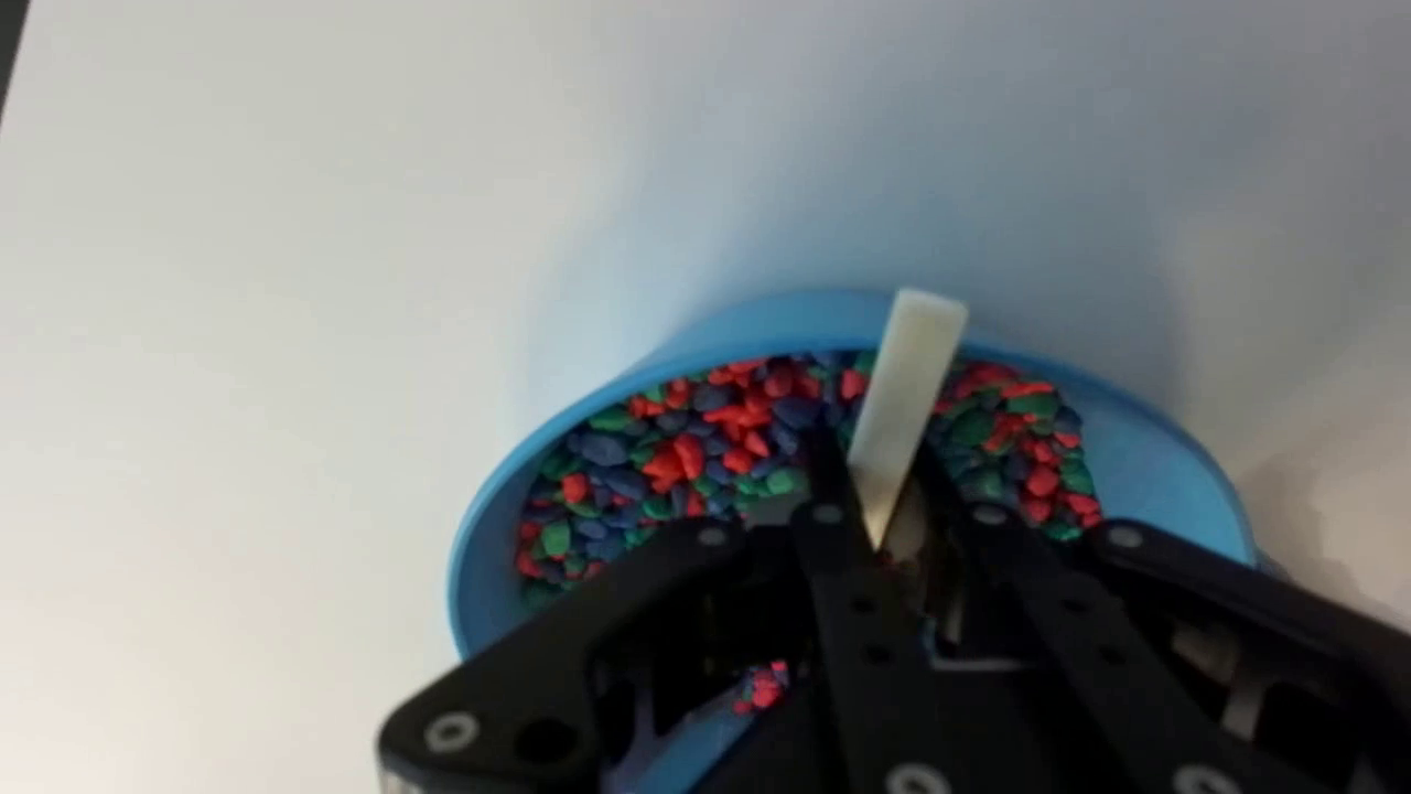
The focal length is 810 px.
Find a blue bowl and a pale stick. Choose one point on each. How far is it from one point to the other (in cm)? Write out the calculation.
Blue bowl: at (1146, 463), depth ≈ 17.2 cm
Pale stick: at (911, 368), depth ≈ 13.4 cm
Offset across the image ≈ 6.2 cm
Depth offset = 17.2 - 13.4 = 3.8 cm
Total distance = sqrt(offset across the image^2 + depth offset^2) = sqrt(6.2^2 + 3.8^2) = 7.3 cm
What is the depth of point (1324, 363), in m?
0.211
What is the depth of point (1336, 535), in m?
0.248
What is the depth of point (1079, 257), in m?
0.195
